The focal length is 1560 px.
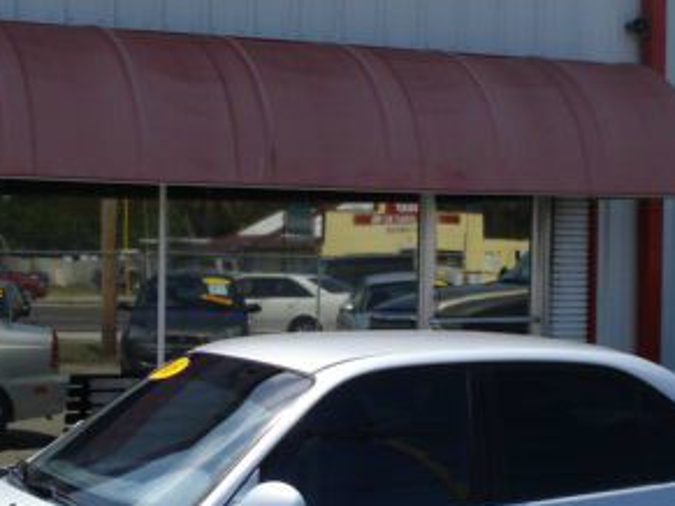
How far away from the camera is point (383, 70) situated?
10810 millimetres

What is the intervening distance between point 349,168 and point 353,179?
8 cm

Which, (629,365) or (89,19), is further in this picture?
(89,19)

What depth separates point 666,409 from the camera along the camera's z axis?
228 inches

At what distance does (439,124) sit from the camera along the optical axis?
424 inches

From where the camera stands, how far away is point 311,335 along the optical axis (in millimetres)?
6161

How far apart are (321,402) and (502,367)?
76cm

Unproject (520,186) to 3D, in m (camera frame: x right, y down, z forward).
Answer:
(1.27, -0.46, 11.03)

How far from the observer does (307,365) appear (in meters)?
5.42

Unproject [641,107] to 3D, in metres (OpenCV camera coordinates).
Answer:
(2.22, -1.06, 11.71)

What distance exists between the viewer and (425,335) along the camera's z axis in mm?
6074

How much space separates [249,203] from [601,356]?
5.36 meters

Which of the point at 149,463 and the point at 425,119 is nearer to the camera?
the point at 149,463

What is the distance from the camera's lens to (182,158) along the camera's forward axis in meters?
9.71

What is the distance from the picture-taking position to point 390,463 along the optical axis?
5.22 m

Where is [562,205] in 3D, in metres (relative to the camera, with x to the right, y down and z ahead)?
(1.74, -0.36, 12.29)

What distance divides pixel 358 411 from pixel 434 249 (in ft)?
21.5

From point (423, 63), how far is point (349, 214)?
120cm

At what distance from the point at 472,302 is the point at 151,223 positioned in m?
2.79

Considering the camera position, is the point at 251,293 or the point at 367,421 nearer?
the point at 367,421

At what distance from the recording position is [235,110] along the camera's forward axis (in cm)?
1002
